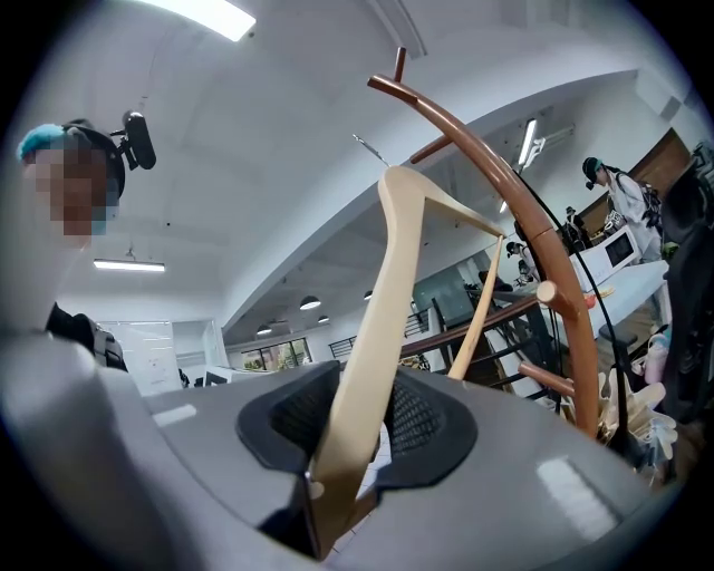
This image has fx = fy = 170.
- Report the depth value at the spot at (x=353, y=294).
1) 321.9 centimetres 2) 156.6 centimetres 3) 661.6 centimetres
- 3
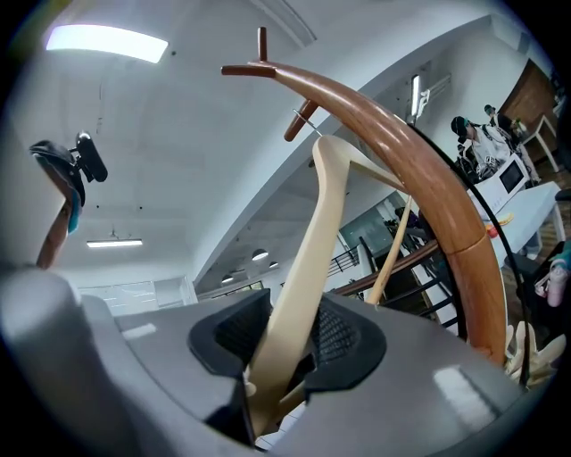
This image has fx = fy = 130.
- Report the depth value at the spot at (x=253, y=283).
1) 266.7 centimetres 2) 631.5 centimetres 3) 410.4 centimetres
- 2
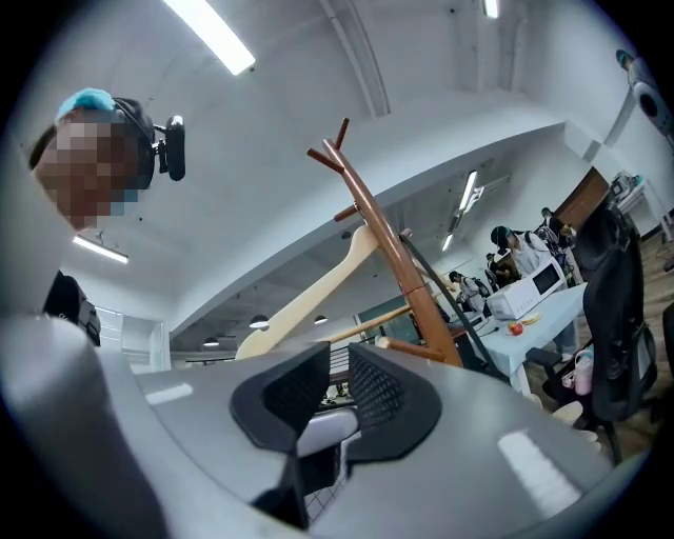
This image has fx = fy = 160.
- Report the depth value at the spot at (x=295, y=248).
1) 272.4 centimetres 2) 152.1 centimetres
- 2
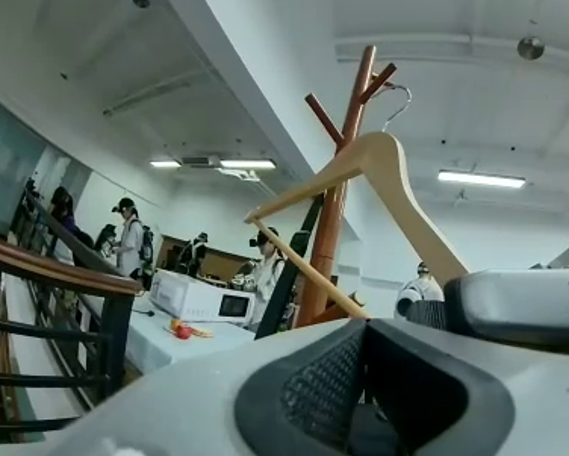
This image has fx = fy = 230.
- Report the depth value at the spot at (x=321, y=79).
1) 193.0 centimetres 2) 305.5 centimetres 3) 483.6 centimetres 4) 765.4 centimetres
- 1
